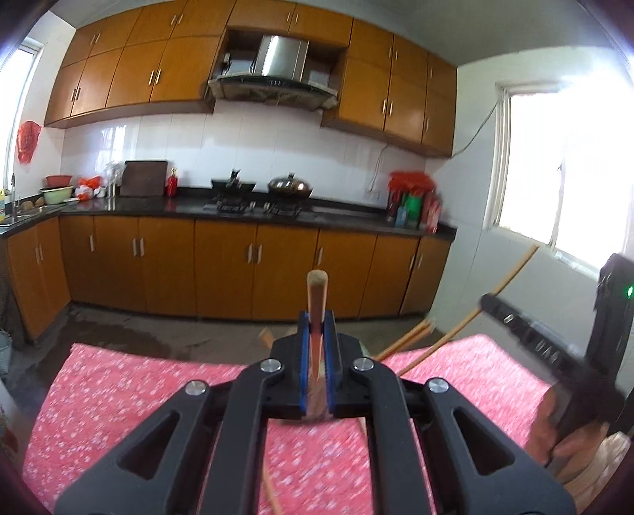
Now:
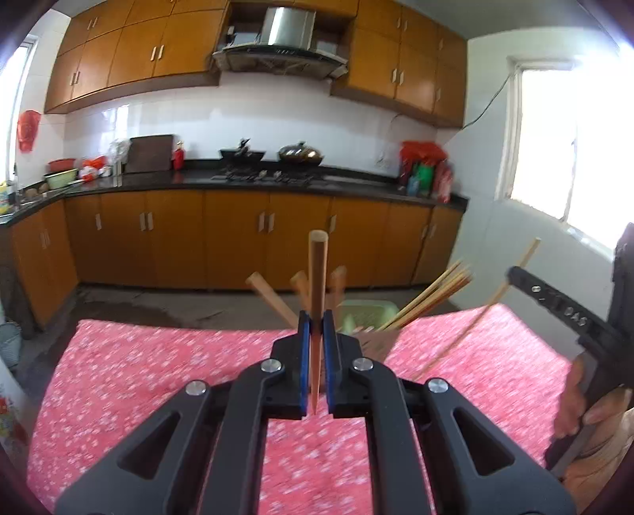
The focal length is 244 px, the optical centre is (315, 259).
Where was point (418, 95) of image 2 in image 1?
[407, 125]
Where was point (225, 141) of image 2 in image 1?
[217, 170]
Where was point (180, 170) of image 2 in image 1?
[173, 198]
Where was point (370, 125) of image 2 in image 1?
[359, 156]
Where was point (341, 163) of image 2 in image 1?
[331, 195]
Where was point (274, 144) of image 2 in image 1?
[265, 175]
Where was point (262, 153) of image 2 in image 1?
[253, 185]
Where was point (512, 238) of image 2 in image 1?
[499, 265]
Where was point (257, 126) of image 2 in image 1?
[249, 156]
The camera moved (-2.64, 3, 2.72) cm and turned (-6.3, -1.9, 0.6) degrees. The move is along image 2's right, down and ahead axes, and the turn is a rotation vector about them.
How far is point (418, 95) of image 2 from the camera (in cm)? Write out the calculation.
In image 1: (407, 125)
Lens distortion: too large to triangulate
Depth ≈ 144.5 cm
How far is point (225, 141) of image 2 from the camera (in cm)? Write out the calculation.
In image 1: (217, 170)
Lens distortion: too large to triangulate
Depth ≈ 164.4 cm
